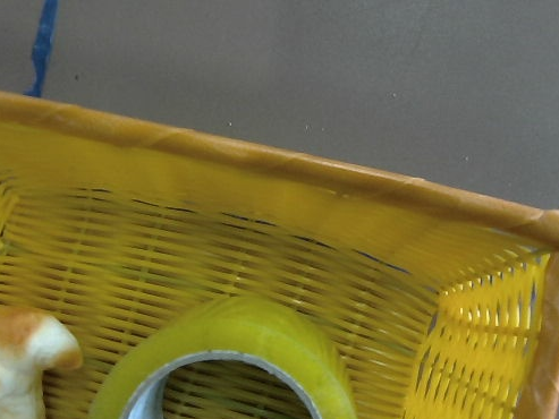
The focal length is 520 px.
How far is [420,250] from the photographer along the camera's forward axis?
221mm

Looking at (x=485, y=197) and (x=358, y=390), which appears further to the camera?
(x=358, y=390)

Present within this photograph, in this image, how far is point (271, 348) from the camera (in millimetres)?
200

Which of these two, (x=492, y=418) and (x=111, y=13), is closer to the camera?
(x=492, y=418)

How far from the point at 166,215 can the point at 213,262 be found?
32mm

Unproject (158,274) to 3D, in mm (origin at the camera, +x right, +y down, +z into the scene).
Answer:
(-58, 32, 256)

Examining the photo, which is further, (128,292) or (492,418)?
(128,292)

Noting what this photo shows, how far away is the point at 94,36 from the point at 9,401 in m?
0.18

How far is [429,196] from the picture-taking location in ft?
0.61

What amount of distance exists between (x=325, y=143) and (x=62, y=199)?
0.13 meters

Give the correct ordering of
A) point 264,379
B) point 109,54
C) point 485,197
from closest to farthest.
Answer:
1. point 485,197
2. point 264,379
3. point 109,54

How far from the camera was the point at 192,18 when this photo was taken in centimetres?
26.9

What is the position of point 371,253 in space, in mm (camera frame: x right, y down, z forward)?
(42, 20, 239)

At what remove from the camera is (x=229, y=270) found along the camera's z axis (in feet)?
0.83

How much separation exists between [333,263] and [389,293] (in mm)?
30

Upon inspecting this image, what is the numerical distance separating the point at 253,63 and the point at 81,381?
17.7 centimetres

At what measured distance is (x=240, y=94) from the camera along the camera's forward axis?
265 mm

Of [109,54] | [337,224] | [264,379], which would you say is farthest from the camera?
[109,54]

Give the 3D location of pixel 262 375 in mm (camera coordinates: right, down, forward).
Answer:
(-8, 79, 249)

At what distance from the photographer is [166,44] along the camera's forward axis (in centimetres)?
27.0

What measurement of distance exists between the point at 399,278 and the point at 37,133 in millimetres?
167

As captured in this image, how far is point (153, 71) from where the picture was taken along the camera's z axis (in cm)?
27.0

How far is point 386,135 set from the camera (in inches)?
10.11
